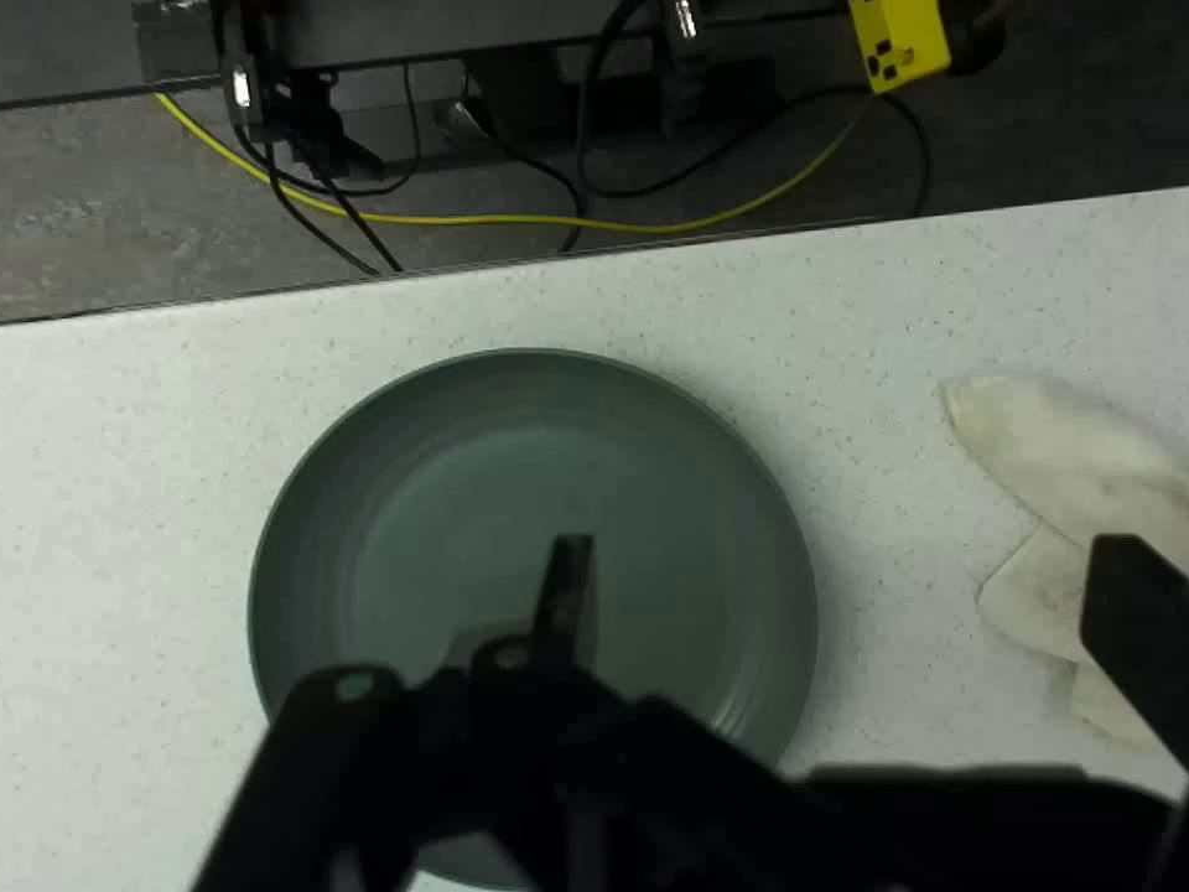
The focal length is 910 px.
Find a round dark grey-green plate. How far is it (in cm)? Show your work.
Position in the image: (515, 447)
Opposite edges: (269, 518), (810, 571)
Size in pixels = √((810 − 269)² + (571 − 518)²) = 544 px
True size ≈ 24.2 cm
Depth = focal length × true size / size in pixels = 910 × 24.2 / 544 = 40.5 cm
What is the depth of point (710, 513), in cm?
43.2
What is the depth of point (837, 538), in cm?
44.0
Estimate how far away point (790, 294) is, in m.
0.421
